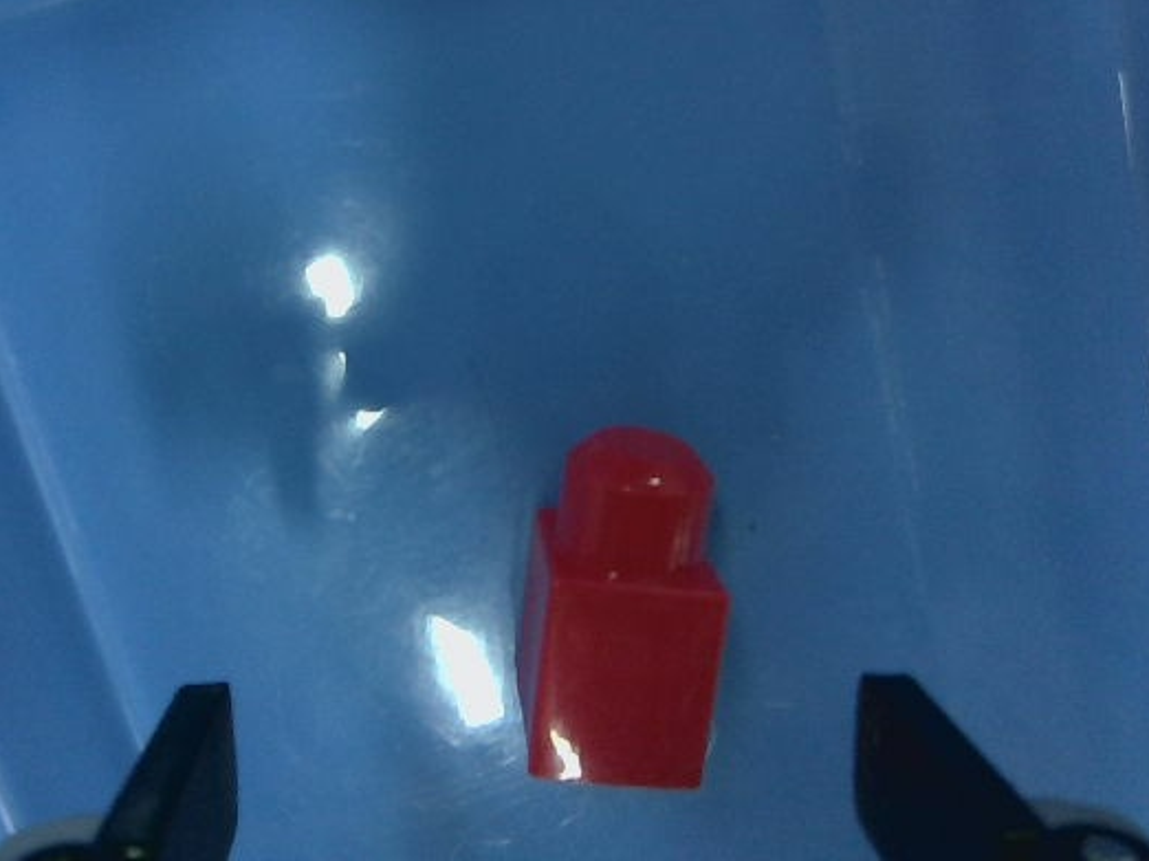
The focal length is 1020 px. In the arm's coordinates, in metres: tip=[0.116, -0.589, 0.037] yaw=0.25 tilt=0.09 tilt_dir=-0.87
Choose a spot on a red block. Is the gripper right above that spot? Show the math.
Red block: at (626, 602)
Spot straight below the gripper: (525, 635)
Error right in the picture ≈ 0.018 m
Error up in the picture ≈ 0.008 m
Picture right, in the arm's axes = (cos(yaw), sin(yaw)) = (cos(0.25), sin(0.25)) = (0.969, 0.247)
Picture up, in the arm's axes = (-sin(yaw), cos(yaw)) = (-0.247, 0.969)
Move = error right * picture right + error up * picture up = 0.018 * (0.969, 0.247) + 0.008 * (-0.247, 0.969) = (0.015, 0.012) m
Target = tip + move = (0.116, -0.589) + (0.015, 0.012) = (0.131, -0.577) m
Length of the move = sqrt(0.015^2 + 0.012^2) = 0.019 m
Lined up (within 0.02 m)? 0.019 < 0.02, so yes
